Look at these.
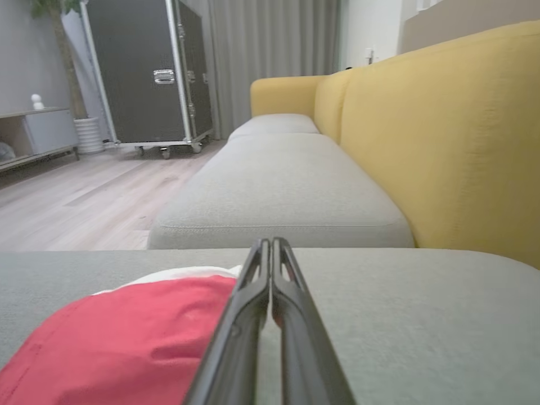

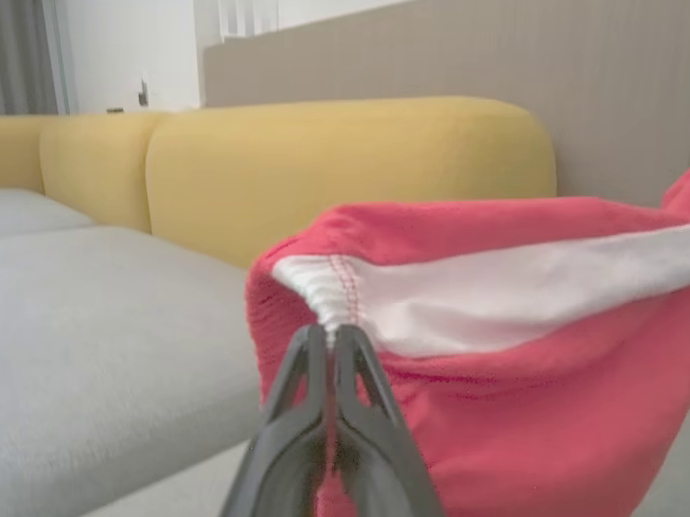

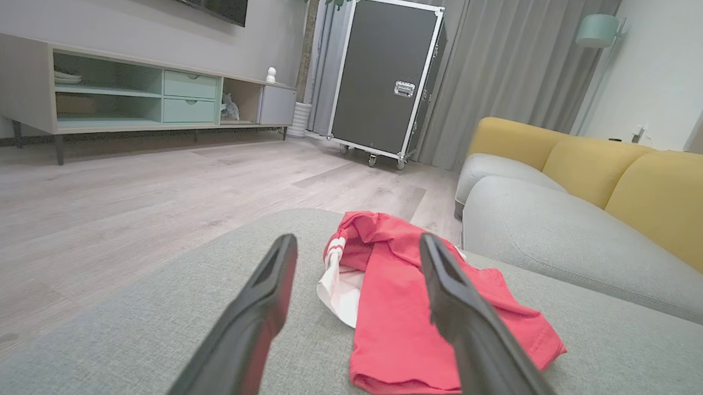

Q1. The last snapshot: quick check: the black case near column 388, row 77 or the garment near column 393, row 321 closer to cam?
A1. It's the garment.

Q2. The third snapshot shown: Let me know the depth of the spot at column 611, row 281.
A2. I'd estimate 0.60 m.

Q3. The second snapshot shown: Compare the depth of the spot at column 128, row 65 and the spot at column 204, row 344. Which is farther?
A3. It's the spot at column 128, row 65.

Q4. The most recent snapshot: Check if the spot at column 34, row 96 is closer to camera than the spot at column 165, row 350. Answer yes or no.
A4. No.

